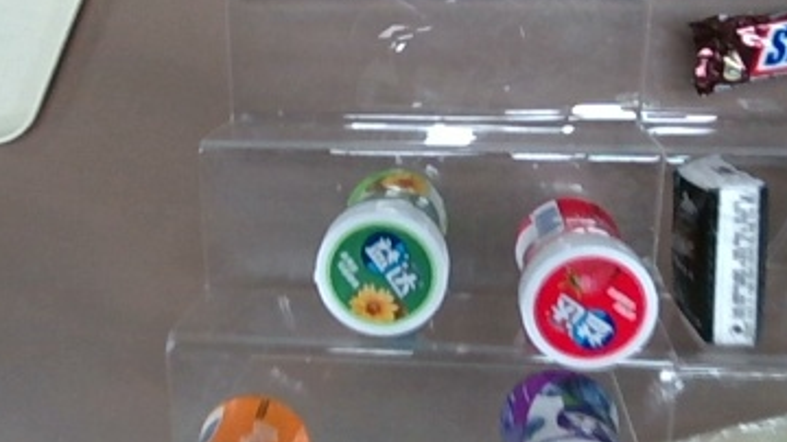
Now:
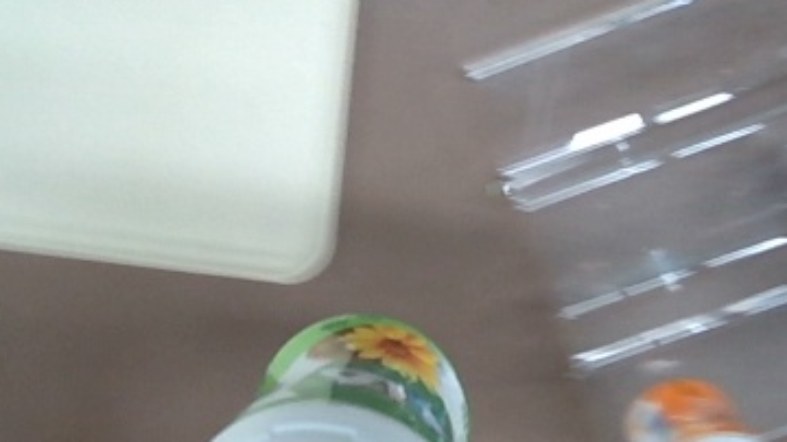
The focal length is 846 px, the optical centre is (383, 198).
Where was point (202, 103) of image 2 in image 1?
out of view
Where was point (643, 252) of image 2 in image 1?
hidden
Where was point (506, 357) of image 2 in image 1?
[188, 309]
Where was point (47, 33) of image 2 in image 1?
out of view
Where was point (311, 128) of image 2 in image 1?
out of view
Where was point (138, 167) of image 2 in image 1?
out of view
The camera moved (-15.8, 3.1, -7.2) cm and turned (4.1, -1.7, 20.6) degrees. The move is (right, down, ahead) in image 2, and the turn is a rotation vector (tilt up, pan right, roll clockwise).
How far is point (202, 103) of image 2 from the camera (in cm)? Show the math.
In image 1: out of view, so can't triangulate
Estimated depth ≈ 58.4 cm
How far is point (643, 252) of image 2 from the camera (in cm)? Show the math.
In image 1: hidden, so can't triangulate
Estimated depth ≈ 58.8 cm
